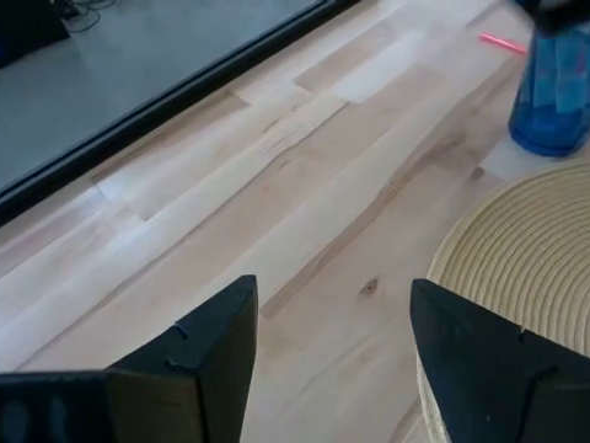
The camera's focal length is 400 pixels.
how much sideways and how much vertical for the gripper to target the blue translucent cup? right by 18.8 cm, up by 6.8 cm
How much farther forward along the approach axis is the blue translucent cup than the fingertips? 20.0 cm
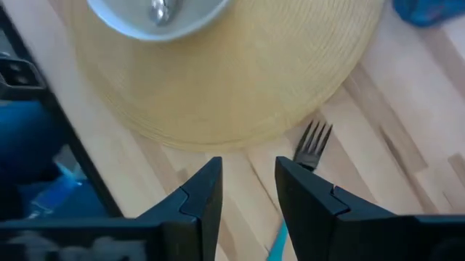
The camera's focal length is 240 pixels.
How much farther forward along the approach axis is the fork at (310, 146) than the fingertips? 13.3 cm
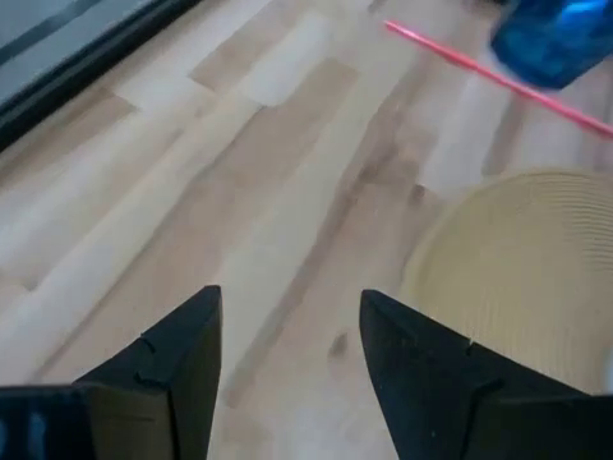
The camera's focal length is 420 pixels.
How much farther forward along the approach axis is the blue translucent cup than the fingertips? 17.7 cm
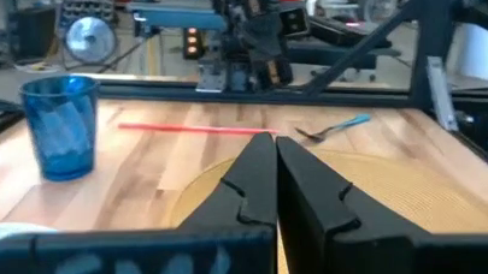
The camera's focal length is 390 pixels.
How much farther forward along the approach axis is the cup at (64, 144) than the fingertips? 25.8 cm
